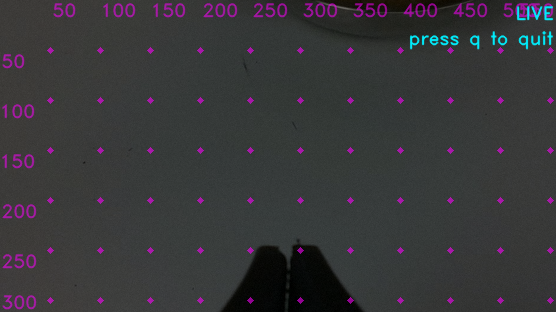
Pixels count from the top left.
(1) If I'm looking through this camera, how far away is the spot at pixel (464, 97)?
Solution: 405 millimetres.
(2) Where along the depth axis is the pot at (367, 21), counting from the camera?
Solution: 377 millimetres.
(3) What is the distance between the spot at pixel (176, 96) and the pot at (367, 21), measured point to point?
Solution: 154 millimetres.
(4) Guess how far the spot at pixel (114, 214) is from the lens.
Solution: 374 millimetres.
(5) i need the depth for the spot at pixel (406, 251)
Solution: 356 millimetres.
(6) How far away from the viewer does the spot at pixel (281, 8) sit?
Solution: 448 millimetres.
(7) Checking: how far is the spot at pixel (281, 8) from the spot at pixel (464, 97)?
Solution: 165 millimetres.
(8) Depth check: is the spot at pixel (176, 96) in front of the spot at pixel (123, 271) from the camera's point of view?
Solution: No.
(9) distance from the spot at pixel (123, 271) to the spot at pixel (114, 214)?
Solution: 41 millimetres.
